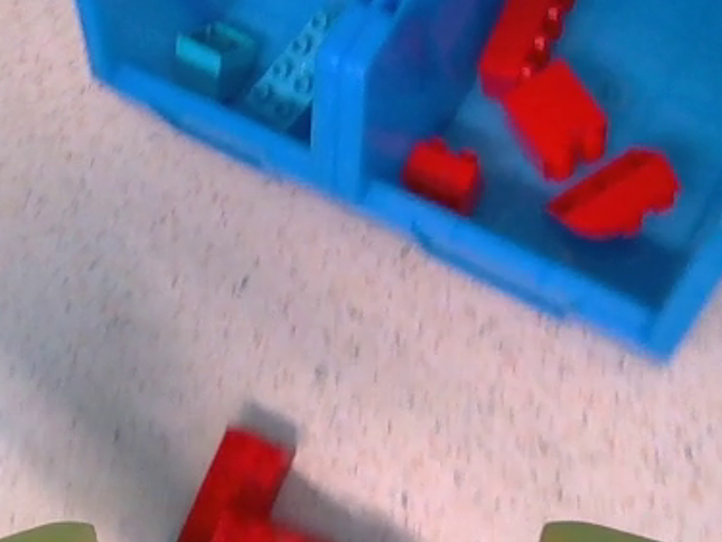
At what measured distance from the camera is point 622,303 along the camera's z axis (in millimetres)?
295

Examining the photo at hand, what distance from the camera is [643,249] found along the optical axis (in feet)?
1.150

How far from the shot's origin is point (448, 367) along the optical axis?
361 mm

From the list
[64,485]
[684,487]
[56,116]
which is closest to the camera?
[684,487]

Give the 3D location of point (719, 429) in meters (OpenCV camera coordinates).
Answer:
(0.151, 0.067, 0.329)

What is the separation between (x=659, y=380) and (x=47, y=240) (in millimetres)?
336

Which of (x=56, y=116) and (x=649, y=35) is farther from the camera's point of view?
(x=56, y=116)

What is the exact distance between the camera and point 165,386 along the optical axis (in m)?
0.393

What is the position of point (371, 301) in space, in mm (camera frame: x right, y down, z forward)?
(5, 15, 378)

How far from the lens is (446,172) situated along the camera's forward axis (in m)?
0.348

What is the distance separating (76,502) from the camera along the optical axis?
0.389 m

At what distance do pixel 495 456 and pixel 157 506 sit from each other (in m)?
0.171

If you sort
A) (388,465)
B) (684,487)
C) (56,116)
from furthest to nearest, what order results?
(56,116) → (388,465) → (684,487)

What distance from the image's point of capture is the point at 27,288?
429 mm

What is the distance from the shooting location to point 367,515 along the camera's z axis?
353 mm

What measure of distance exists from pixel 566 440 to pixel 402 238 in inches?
4.83

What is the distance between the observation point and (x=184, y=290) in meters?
0.404

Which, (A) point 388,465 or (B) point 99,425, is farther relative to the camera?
(B) point 99,425

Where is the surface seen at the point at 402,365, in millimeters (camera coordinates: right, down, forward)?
(19, 46, 366)

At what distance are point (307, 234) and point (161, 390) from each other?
0.113 meters

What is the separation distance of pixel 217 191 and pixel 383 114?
0.448 feet

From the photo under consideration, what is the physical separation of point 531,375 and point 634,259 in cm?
7.0

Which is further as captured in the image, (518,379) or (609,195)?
(518,379)
